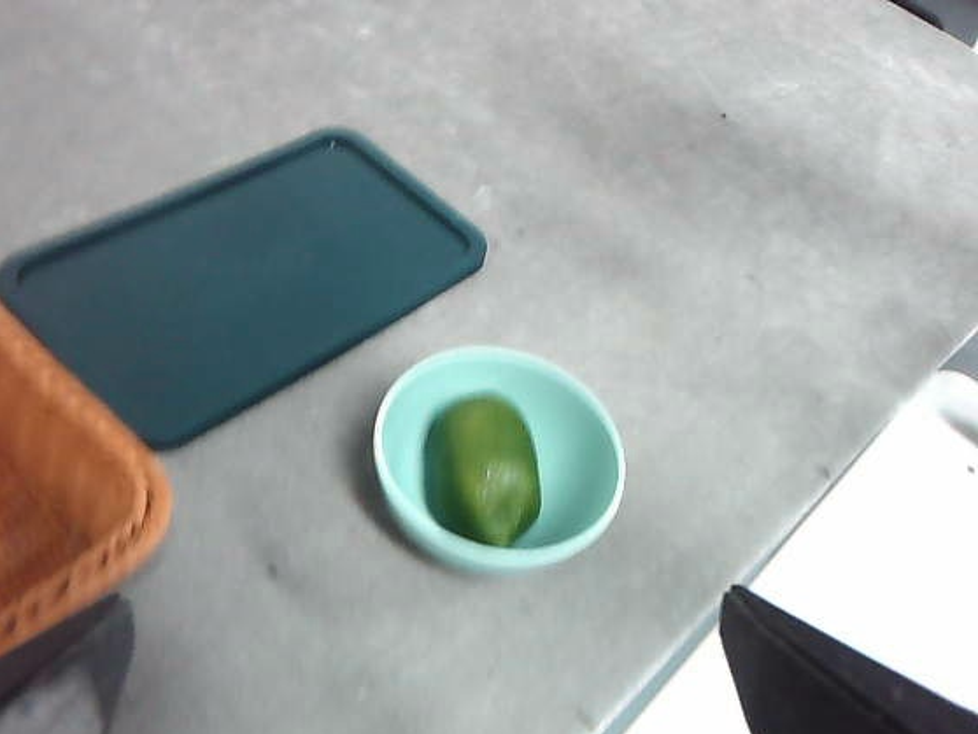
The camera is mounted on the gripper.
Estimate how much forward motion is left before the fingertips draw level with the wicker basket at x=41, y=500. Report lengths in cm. about 23.1 centimeters
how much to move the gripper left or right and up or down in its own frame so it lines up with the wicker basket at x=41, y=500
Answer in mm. 183 millimeters left and 94 millimeters down
